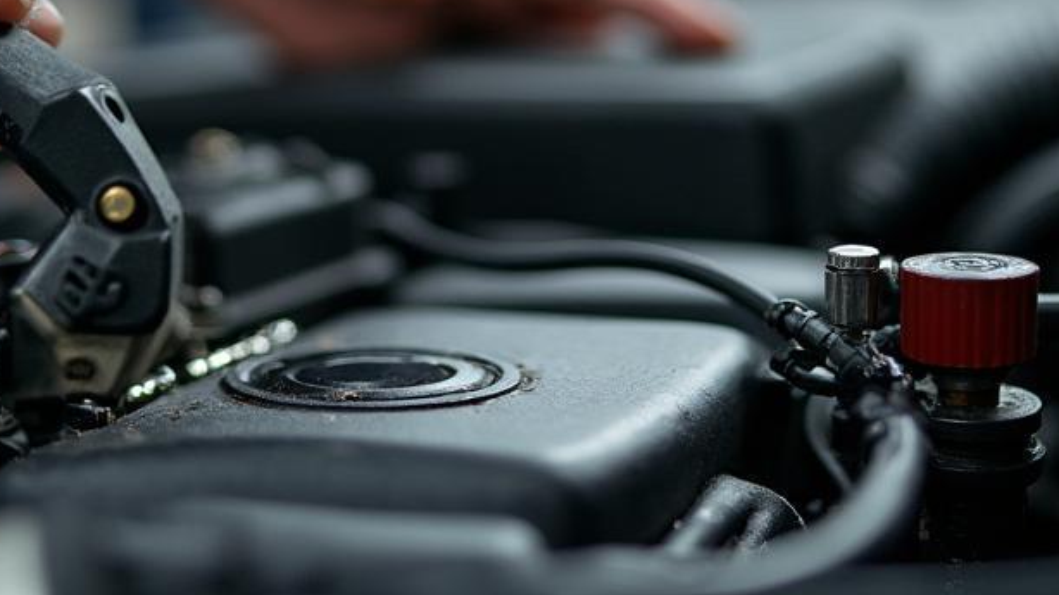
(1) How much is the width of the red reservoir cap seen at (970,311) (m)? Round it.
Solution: My estimate is 0.03 m.
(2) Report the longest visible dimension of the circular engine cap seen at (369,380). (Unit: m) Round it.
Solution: Estimated 0.07 m.
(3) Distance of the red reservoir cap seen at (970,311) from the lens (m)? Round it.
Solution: 0.69 m.
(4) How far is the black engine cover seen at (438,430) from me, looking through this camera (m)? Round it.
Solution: It's about 0.66 m away.
